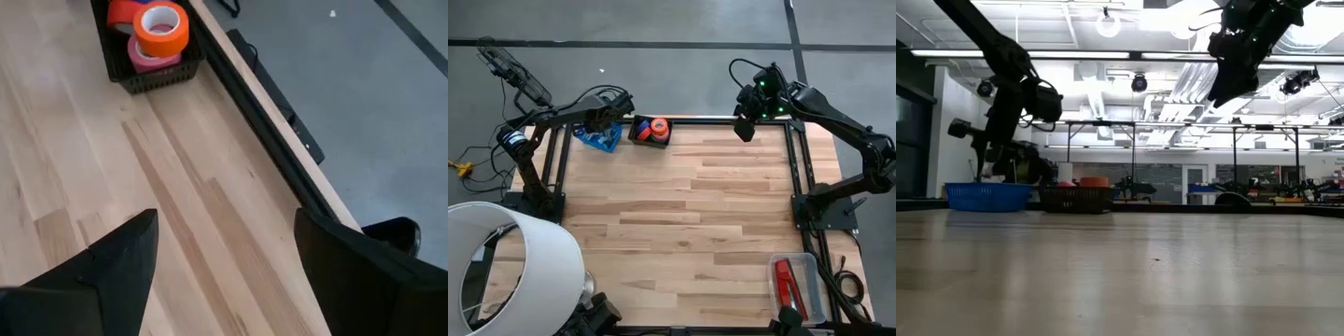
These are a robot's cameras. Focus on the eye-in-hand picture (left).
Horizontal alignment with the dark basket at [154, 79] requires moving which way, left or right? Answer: Left.
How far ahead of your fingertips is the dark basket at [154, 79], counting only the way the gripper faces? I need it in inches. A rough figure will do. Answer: 11 in.
